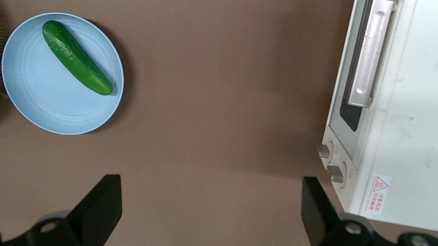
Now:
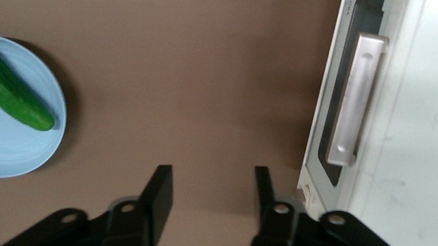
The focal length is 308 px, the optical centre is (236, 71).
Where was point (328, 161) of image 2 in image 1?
[349, 103]
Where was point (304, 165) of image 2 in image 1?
[327, 126]
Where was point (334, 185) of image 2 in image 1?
[354, 130]
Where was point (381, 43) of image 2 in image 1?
[391, 3]
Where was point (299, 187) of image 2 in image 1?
[323, 144]
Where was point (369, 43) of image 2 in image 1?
[381, 3]
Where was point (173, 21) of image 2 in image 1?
[213, 1]
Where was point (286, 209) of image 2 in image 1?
on the gripper
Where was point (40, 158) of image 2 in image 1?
[100, 120]
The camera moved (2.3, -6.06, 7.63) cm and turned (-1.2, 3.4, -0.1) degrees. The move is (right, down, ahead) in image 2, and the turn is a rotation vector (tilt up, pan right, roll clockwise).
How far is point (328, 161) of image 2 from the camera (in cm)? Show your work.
Match in image 1: (349, 103)
Lens distortion: small
With the camera's turn undone = (349, 103) rotated by (1.2, -3.4, 0.1) degrees = (328, 96)
Shift in y = 96 - 161 = -65 px
Pixels from centre = 96 - 71 = 25 px
Depth = (focal length * move down - pixels from centre * move ahead) / shift = (308 * (-6.06) - 25 * 7.63) / (-65) = (-1866.48 - 190.75) / (-65) = -2057.23 / (-65) = 31.6 cm
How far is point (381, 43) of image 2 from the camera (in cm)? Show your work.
Match in image 1: (391, 3)
Lens distortion: small
With the camera's turn undone = (391, 3) rotated by (1.2, -3.4, 0.1) degrees = (370, -2)
Shift in y = -2 - 43 = -45 px
Pixels from centre = -2 - 71 = -73 px
Depth = (focal length * move down - pixels from centre * move ahead) / shift = (308 * (-6.06) - (-73) * 7.63) / (-45) = (-1866.48 - (-556.99)) / (-45) = -1309.49 / (-45) = 29.1 cm
